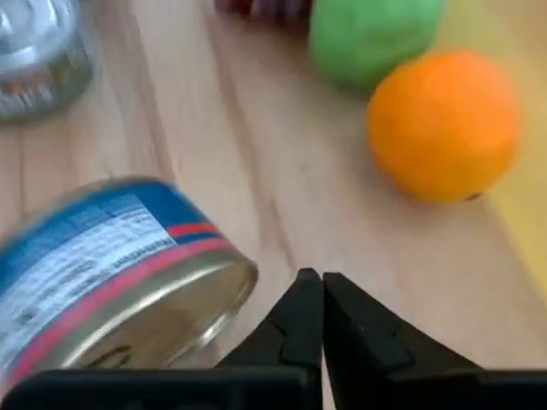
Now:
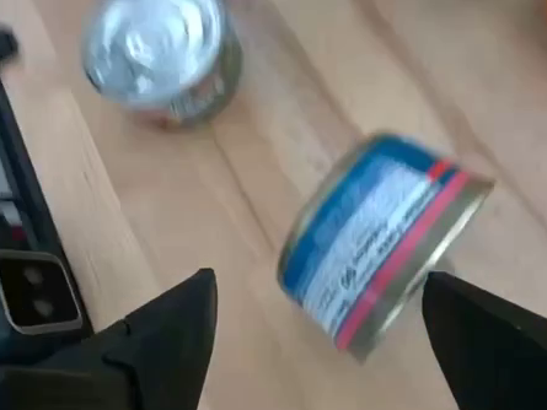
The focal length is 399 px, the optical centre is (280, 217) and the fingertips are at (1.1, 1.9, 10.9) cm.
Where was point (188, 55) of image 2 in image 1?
[20, 48]
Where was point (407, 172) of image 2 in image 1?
[146, 220]
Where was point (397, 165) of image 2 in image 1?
[141, 211]
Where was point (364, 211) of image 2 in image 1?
[73, 247]
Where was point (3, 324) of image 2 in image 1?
out of view
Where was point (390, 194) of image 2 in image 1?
[112, 236]
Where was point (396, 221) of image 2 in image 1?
[103, 265]
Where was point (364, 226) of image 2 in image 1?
[67, 260]
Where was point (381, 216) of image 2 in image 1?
[90, 256]
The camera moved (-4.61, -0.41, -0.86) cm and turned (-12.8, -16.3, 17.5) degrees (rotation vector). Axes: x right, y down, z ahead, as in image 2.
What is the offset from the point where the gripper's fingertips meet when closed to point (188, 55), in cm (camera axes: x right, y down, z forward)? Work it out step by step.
Same point in image 1: (20, 48)
Lens distortion: small
Without the rotation = (20, 48) rotated by (12.8, 16.3, -17.5) degrees = (95, 37)
Shift in x = 95 - 188 = -93 px
Pixels from centre = 95 - 280 = -185 px
Depth = (focal length * move right - pixels from centre * move ahead) / shift = (399 * (-4.61) - (-185) * (-0.86)) / (-93) = (-1839.39 - 159.1) / (-93) = -1998.49 / (-93) = 21.5 cm
Right of the camera = (x - centre x) * depth / focal length = (188 - 280) * 21.5 / 399 = -5.0 cm
Down from the camera = (y - centre y) * depth / focal length = (55 - 217) * 21.5 / 399 = -8.7 cm
Offset = (right, down, depth) - fingertips = (-5.0, -8.7, 21.5) - (1.1, 1.9, 10.9) = (-6.1, -10.6, 10.6) cm
Between the fingers? no
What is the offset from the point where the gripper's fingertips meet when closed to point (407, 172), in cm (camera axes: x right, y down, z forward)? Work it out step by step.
Same point in image 1: (146, 220)
Lens distortion: small
Without the rotation = (146, 220) rotated by (12.8, 16.3, -17.5) degrees = (255, 155)
Shift in x = 255 - 407 = -152 px
Pixels from centre = 255 - 280 = -25 px
Depth = (focal length * move right - pixels from centre * move ahead) / shift = (399 * (-4.61) - (-25) * (-0.86)) / (-152) = (-1839.39 - 21.5) / (-152) = -1860.89 / (-152) = 12.2 cm
Right of the camera = (x - centre x) * depth / focal length = (407 - 280) * 12.2 / 399 = 3.9 cm
Down from the camera = (y - centre y) * depth / focal length = (172 - 217) * 12.2 / 399 = -1.4 cm
Offset = (right, down, depth) - fingertips = (3.9, -1.4, 12.2) - (1.1, 1.9, 10.9) = (2.8, -3.3, 1.3) cm
Between the fingers? no
